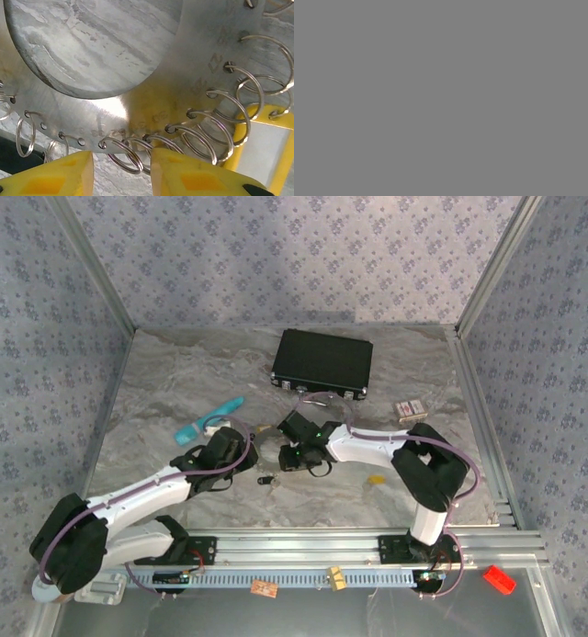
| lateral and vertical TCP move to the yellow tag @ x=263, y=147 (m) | right: 0.056, then up: 0.006 |
